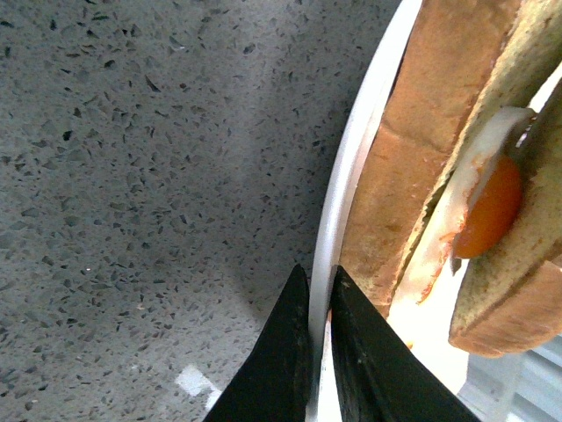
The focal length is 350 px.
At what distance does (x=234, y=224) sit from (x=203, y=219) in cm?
1.1

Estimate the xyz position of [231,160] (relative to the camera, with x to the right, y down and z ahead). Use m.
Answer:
(-0.014, -0.016, 0.099)

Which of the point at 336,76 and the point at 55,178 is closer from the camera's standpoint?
the point at 55,178

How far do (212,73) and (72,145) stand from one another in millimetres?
37

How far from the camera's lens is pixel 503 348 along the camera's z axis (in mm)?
126

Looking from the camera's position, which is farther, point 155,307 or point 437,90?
point 155,307

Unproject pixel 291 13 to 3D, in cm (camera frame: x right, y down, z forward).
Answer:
(0.3, -5.5, 9.4)

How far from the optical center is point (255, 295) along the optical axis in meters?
0.126

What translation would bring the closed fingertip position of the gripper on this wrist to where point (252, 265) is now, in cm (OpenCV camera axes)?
(-2.0, -0.2, 1.7)

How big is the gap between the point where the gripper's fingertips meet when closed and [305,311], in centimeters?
2.4

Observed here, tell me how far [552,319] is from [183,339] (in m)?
0.113

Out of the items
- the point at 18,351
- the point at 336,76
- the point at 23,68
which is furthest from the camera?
the point at 336,76

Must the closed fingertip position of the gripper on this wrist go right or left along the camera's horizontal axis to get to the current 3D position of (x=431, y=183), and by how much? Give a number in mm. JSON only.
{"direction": "right", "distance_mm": 29}

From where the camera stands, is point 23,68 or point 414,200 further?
point 414,200

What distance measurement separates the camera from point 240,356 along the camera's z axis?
0.446 ft

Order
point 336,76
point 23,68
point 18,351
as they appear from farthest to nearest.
point 336,76 > point 18,351 > point 23,68

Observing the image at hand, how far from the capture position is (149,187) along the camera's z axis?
0.290 ft

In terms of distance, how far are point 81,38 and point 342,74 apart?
0.073m

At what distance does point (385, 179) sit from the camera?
3.62 inches

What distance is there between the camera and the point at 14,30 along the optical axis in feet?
0.210

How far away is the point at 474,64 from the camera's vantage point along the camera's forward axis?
78 mm

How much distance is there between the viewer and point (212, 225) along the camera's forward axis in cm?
10.4

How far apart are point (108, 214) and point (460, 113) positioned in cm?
8.8

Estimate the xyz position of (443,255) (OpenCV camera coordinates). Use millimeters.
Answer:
(53, 13, 113)

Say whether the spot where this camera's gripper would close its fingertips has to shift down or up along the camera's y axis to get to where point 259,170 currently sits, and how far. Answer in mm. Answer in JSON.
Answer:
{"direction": "up", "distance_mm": 32}

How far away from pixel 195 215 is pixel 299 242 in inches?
1.71

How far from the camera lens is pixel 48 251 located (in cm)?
8.2
